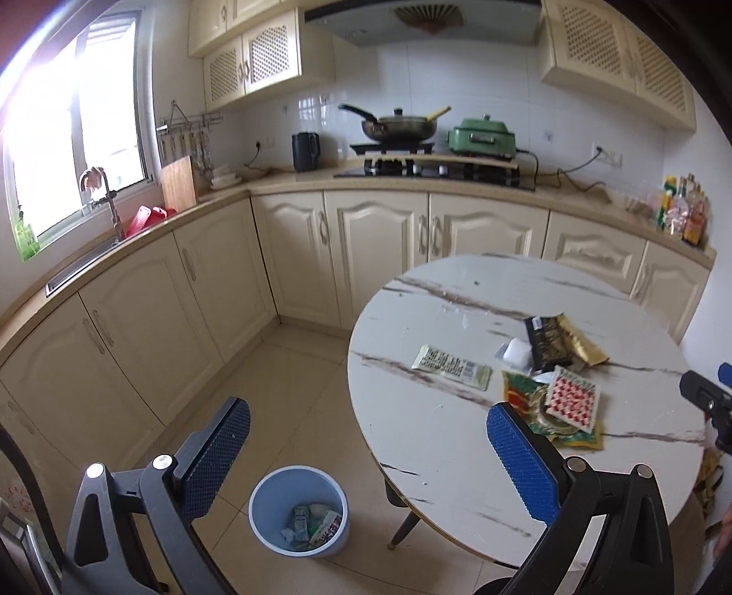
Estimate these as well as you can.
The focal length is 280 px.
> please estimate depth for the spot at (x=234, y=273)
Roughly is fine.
approximately 120 centimetres
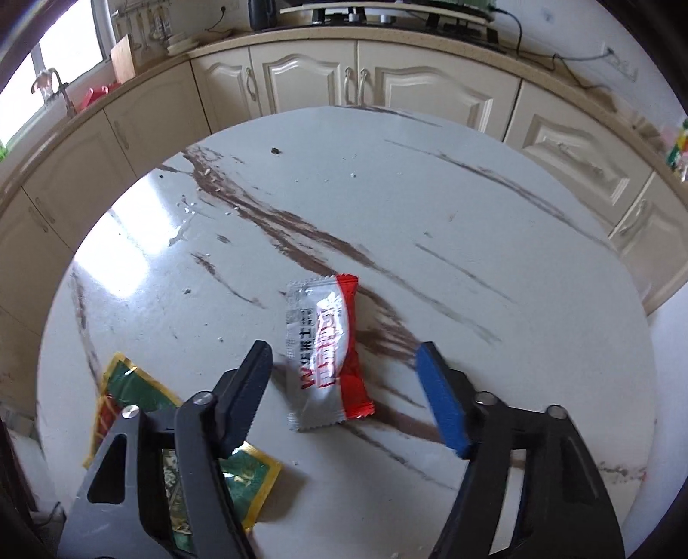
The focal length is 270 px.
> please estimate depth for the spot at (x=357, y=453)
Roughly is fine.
approximately 10 centimetres
